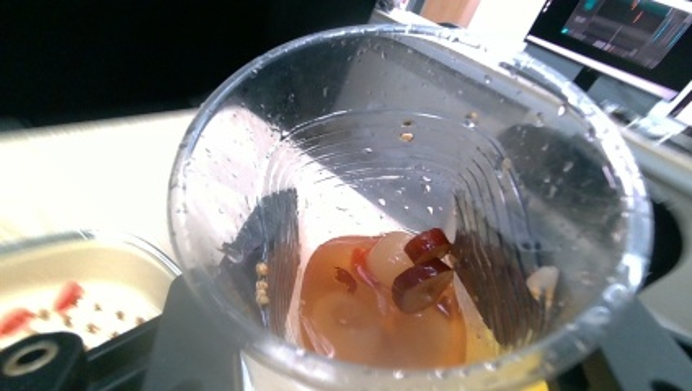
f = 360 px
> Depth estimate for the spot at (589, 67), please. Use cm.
138.8
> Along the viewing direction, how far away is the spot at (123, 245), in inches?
7.3
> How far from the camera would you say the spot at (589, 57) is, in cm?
136.7
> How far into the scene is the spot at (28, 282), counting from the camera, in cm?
17.0
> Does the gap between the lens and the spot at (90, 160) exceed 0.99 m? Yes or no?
no
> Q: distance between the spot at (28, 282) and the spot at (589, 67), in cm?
174.1
